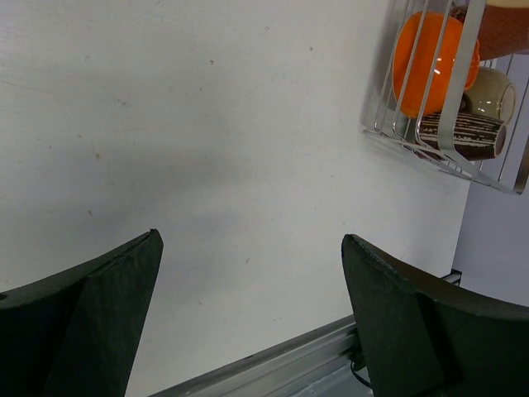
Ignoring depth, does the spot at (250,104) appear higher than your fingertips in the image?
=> yes
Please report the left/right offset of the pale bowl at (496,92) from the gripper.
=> right: 0.303 meters
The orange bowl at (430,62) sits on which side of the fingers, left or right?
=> right
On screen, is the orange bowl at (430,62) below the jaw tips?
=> no
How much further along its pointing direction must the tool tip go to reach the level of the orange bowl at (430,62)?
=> about 0.242 meters
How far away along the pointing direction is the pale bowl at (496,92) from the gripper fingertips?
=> about 0.294 meters
